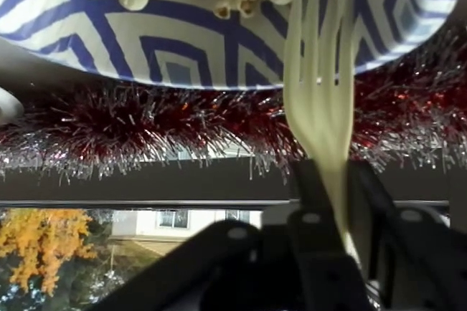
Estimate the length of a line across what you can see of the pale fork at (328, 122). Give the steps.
True span ≈ 2.1 cm
Endpoints: (287, 123), (352, 122)
Span in the image = √((352 - 287)² + (123 - 122)²) = 65 px
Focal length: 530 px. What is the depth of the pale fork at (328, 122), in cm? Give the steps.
Depth = focal length × true span / span in the image = 530 × 2.1 / 65 = 17.1 cm
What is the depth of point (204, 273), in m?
0.10
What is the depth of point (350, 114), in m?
0.17
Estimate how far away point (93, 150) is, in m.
0.35
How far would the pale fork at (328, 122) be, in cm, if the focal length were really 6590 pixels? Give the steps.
Depth = focal length × true span / span in the image = 6590 × 2.1 / 65 = 212.9 cm
